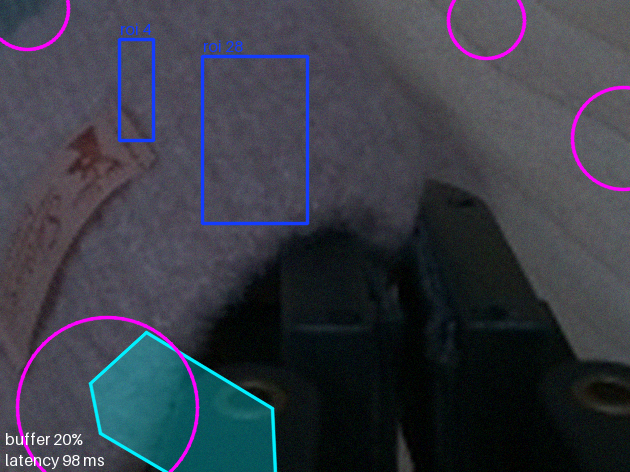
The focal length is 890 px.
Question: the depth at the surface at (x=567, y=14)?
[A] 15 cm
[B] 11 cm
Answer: [A] 15 cm

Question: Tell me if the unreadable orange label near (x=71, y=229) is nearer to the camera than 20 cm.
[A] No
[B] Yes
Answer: [B] Yes

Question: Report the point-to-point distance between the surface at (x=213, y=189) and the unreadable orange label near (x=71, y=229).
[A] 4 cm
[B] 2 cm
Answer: [B] 2 cm

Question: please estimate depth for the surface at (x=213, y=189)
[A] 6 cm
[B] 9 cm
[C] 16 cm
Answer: [B] 9 cm

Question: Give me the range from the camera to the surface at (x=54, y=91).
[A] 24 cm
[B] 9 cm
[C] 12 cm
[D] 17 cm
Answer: [C] 12 cm

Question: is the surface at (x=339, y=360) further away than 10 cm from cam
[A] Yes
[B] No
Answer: [B] No

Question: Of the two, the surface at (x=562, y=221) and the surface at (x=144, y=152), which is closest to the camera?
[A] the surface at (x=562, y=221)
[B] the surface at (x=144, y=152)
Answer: [B] the surface at (x=144, y=152)

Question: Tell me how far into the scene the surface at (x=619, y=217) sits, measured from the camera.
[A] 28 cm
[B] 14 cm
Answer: [B] 14 cm

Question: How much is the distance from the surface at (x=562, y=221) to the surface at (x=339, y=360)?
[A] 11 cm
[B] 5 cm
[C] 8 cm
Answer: [C] 8 cm

